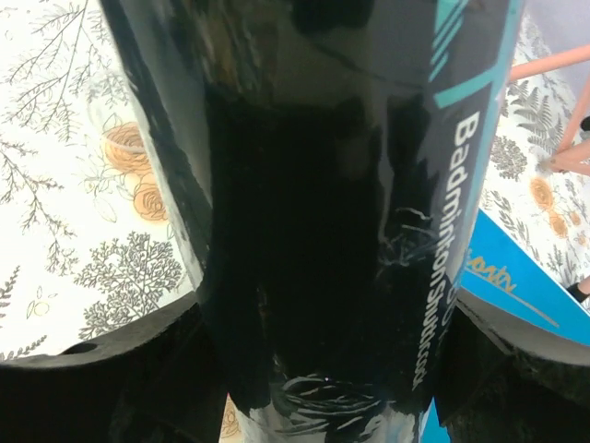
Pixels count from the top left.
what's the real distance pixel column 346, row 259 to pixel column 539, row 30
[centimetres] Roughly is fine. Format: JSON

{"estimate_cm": 68}

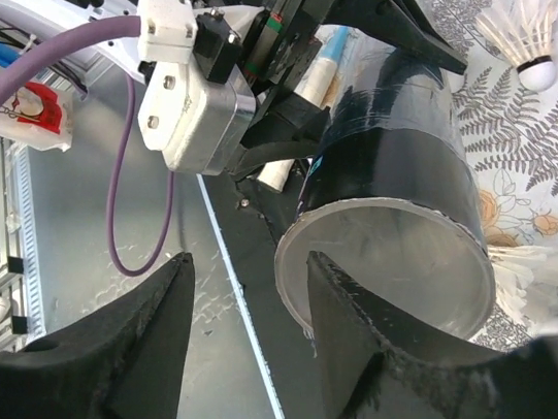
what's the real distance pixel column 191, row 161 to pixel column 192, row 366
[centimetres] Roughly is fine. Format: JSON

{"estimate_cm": 39}

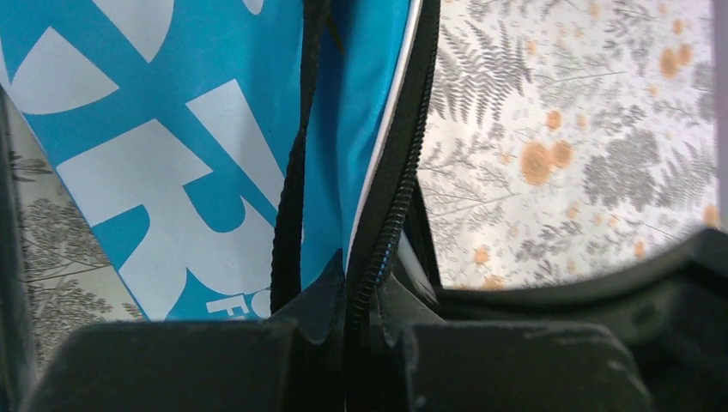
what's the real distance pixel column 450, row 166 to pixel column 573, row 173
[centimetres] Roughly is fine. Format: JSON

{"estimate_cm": 17}

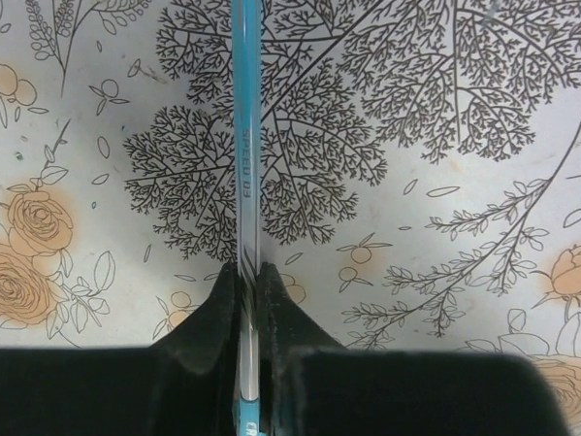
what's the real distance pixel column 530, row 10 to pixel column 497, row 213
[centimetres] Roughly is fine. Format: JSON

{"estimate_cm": 6}

